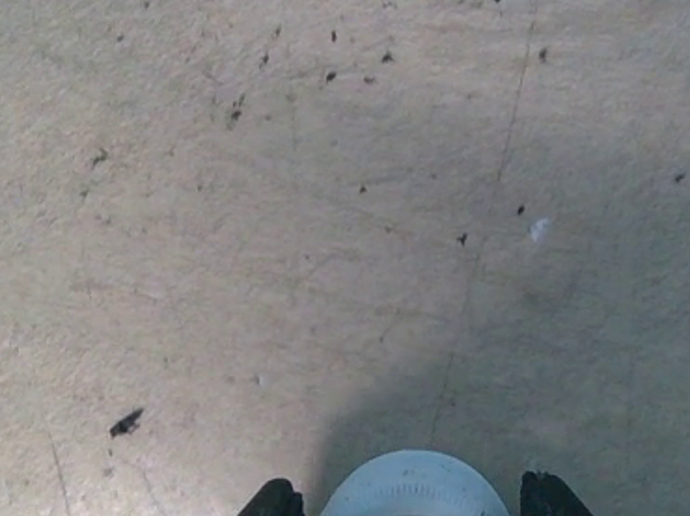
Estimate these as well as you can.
Operator: What is the distance between the camera and pixel (x=295, y=127)?
Robot: 10.4 centimeters.
Operator: How far does the camera sit from pixel (x=325, y=81)?
Robot: 10.3 centimeters.
Operator: What's the camera depth reading for pixel (x=355, y=23)?
Robot: 10.3 centimeters.
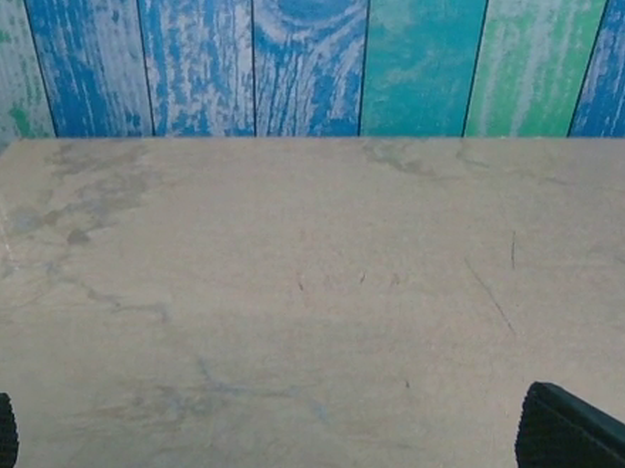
Operator: What is the distance between the camera and pixel (x=196, y=241)?
Robot: 36.9 centimeters.
Operator: How far does the camera sit from pixel (x=20, y=304)?
Robot: 31.5 centimeters.
Operator: What's the camera depth reading for pixel (x=237, y=54)?
Robot: 47.3 centimeters.
